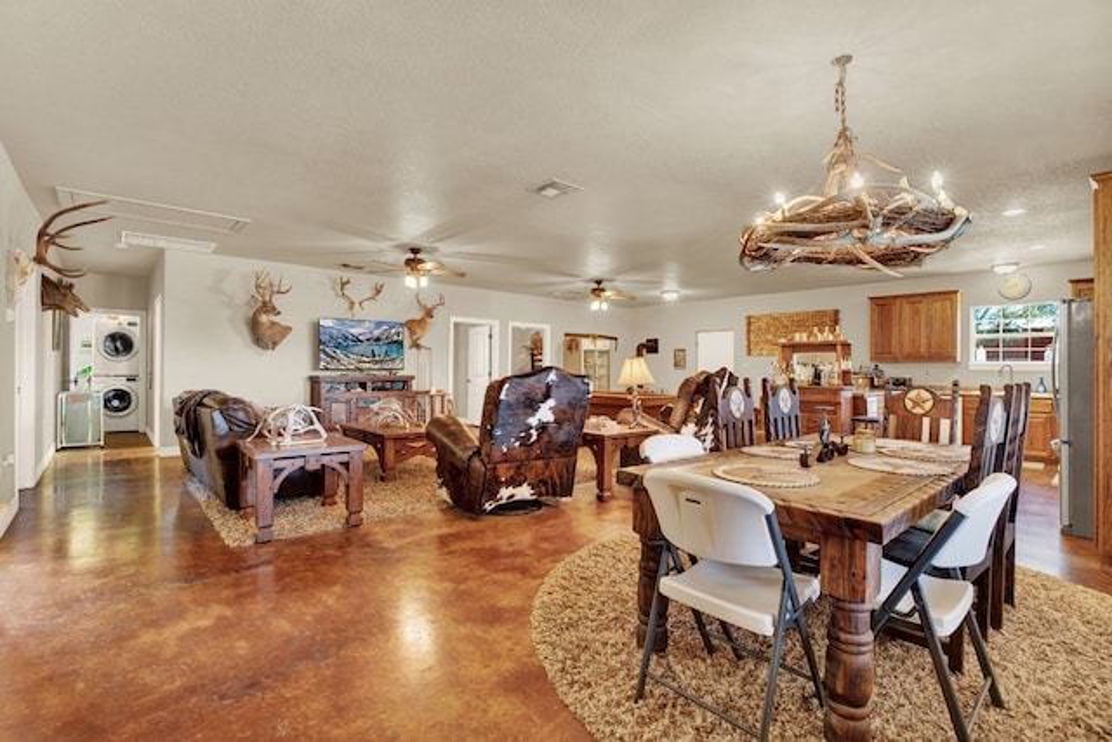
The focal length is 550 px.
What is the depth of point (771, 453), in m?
2.68
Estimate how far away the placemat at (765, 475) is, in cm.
206.1
